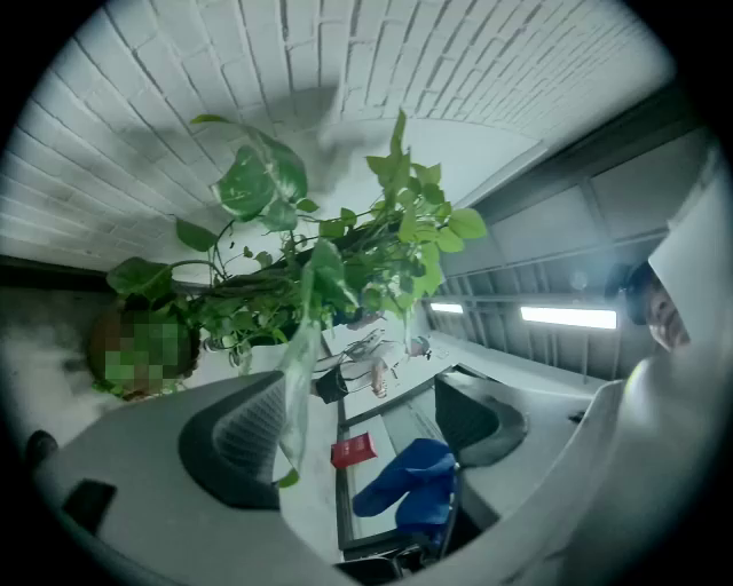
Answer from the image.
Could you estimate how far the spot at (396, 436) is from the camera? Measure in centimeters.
234.3

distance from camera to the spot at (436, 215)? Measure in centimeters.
63.1

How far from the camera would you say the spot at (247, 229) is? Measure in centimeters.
74.0

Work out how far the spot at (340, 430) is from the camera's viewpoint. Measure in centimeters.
284.1

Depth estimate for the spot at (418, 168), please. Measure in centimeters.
55.2

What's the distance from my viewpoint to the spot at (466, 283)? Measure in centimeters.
333.3

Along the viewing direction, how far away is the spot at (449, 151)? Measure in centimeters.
73.0

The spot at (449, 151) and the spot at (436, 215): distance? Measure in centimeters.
49.5

